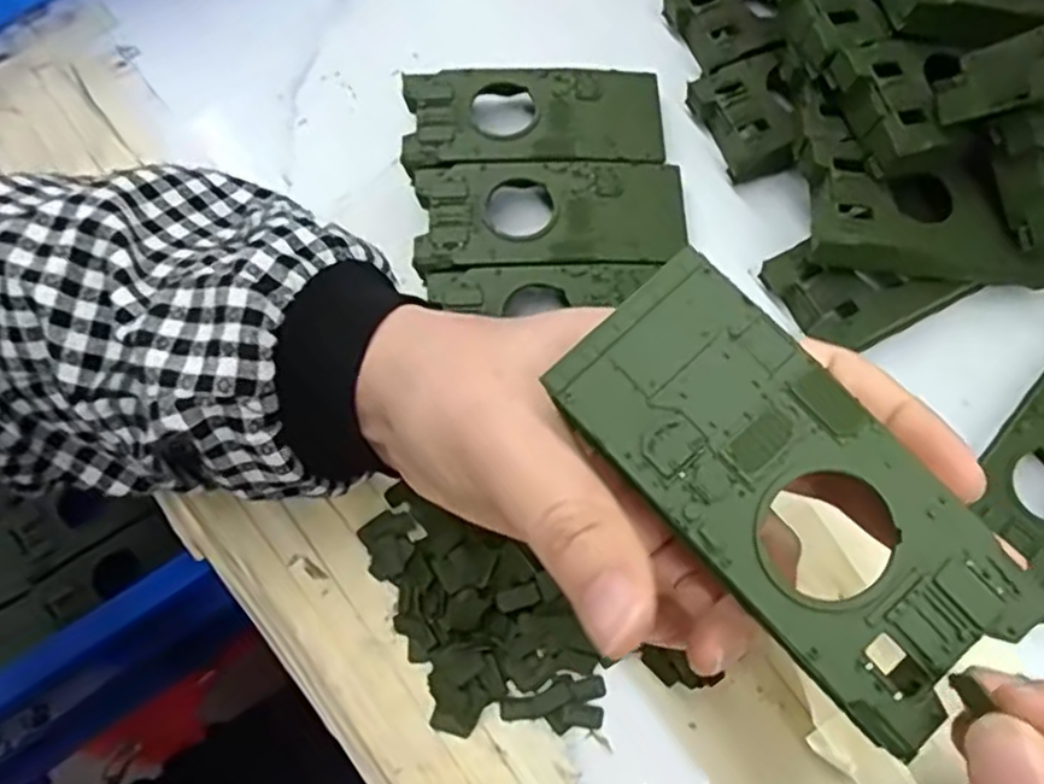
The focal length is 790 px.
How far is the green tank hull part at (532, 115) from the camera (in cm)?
32.4
